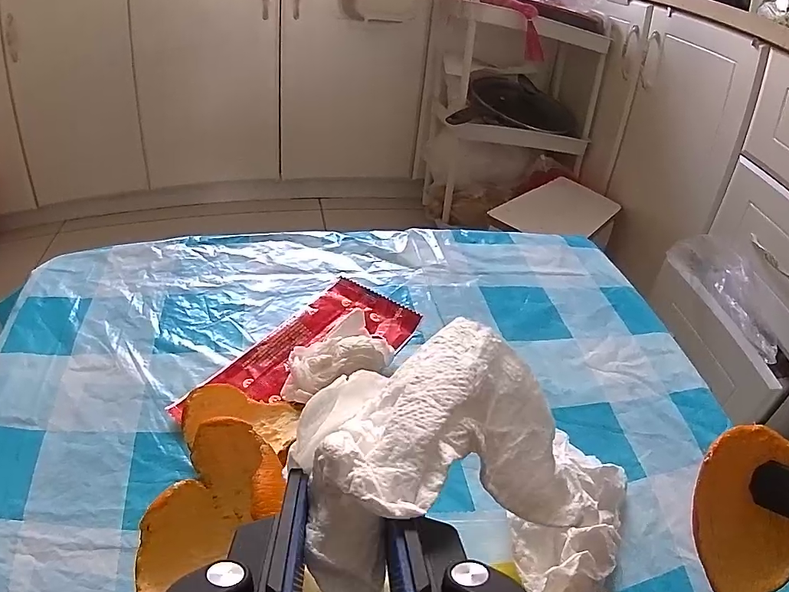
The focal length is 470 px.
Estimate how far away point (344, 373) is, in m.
0.249
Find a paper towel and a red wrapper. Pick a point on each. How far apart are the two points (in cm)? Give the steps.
Paper towel: at (344, 348), depth ≈ 25.3 cm
Red wrapper: at (259, 373), depth ≈ 26.4 cm
Offset in the image plane ≈ 5.0 cm
Depth offset = 26.4 - 25.3 = 1.1 cm
Total distance = √(offset in the image plane² + depth offset²) = √(5.0² + 1.1²) = 5.1 cm
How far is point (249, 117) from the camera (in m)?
1.076
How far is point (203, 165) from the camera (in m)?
1.158
